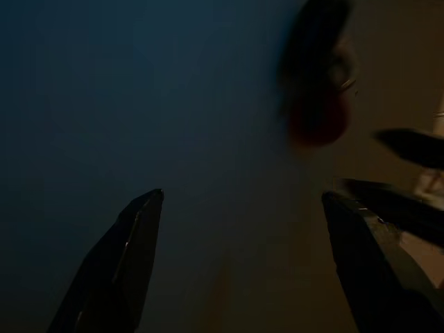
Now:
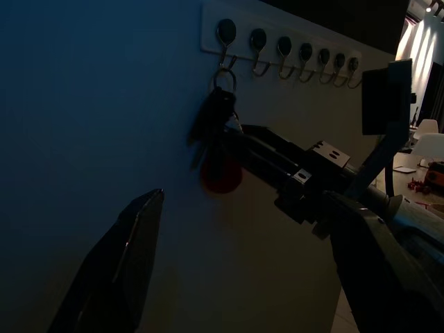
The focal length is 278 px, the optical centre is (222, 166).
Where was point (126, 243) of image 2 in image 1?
on the gripper
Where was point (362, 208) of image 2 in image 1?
on the gripper
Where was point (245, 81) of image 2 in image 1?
out of view
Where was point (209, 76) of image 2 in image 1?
out of view
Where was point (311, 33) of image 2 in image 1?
out of view
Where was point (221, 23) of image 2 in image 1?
out of view
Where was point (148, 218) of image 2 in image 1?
on the gripper
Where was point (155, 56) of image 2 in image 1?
out of view
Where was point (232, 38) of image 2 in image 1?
out of view
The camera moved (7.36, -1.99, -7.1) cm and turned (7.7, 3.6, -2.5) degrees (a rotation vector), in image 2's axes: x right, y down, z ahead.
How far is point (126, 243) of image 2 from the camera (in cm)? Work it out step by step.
In image 1: it moves with the camera, so can't triangulate
Depth ≈ 7.3 cm
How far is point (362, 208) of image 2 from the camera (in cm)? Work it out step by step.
In image 1: it moves with the camera, so can't triangulate
Depth ≈ 8.8 cm
